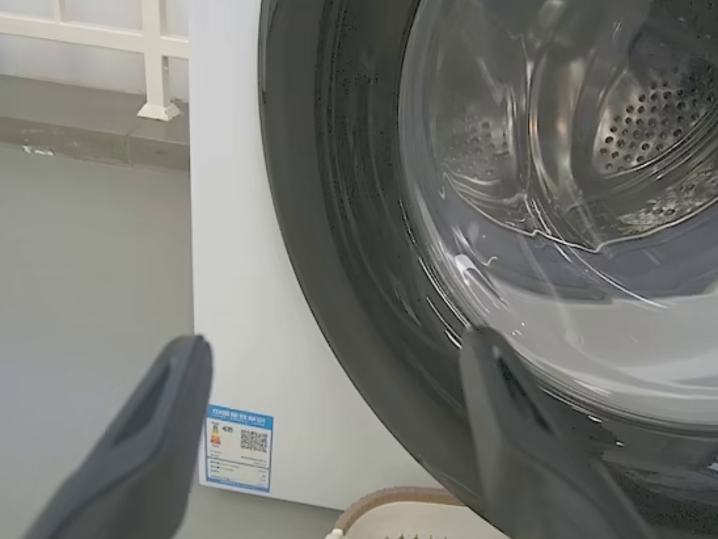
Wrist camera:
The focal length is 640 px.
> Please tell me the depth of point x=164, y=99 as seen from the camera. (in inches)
48.8 inches
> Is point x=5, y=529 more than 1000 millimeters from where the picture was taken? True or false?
false
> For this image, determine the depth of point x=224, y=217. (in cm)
48.4 centimeters
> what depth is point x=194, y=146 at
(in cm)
45.5 centimeters
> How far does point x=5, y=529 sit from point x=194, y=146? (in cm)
41.8 centimeters
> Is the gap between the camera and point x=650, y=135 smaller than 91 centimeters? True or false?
true
